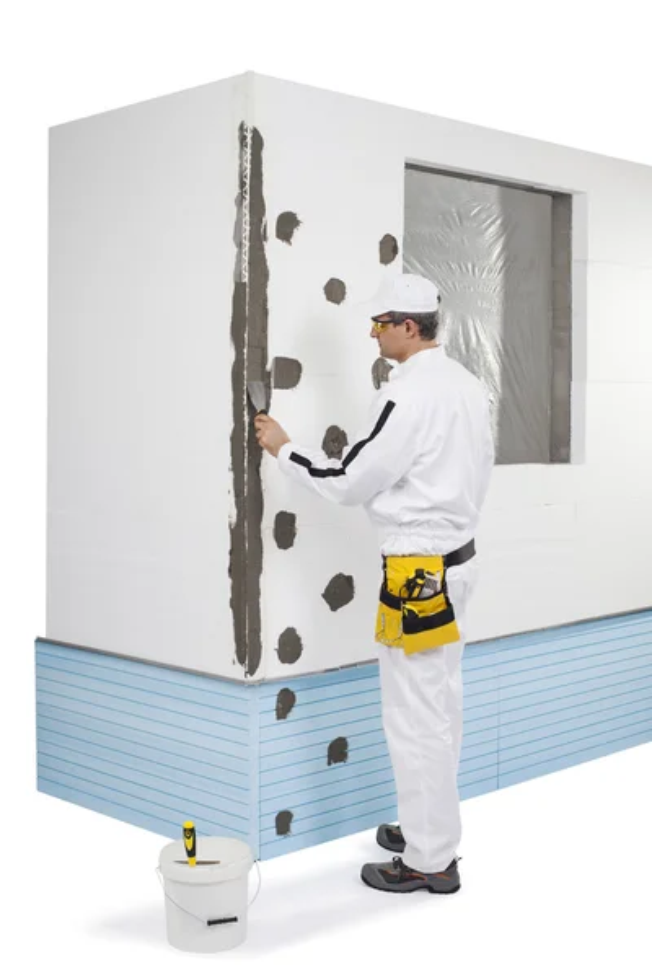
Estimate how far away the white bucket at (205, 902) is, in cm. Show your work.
Opposite edges: (205, 837), (205, 953)
True size: about 29.4 cm
Apparent size = 953 - 837 = 116 px
Focal length: about 1420 px
Distance = focal length * true size / apparent size = 1420 * 29.4 / 116 = 359.9 cm
